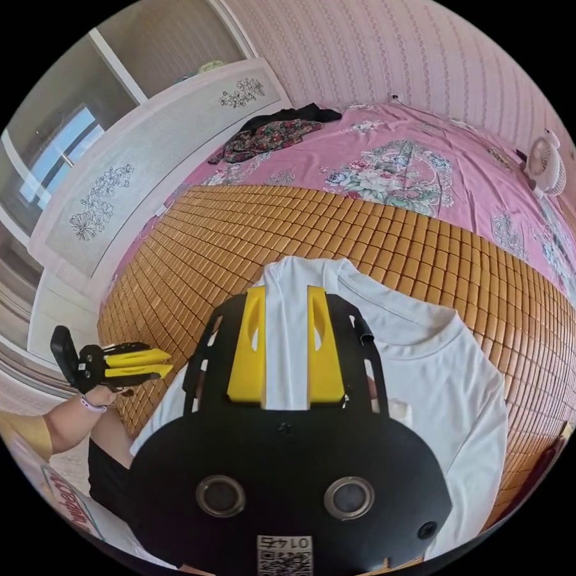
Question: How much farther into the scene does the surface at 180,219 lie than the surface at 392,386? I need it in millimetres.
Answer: 397 millimetres.

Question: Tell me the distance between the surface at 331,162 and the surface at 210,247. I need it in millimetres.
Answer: 436 millimetres.

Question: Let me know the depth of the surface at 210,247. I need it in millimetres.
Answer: 438 millimetres.

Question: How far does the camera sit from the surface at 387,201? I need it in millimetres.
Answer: 333 millimetres.

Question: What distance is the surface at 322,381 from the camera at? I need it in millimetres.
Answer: 63 millimetres.

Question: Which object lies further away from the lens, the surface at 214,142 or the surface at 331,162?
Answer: The surface at 214,142.

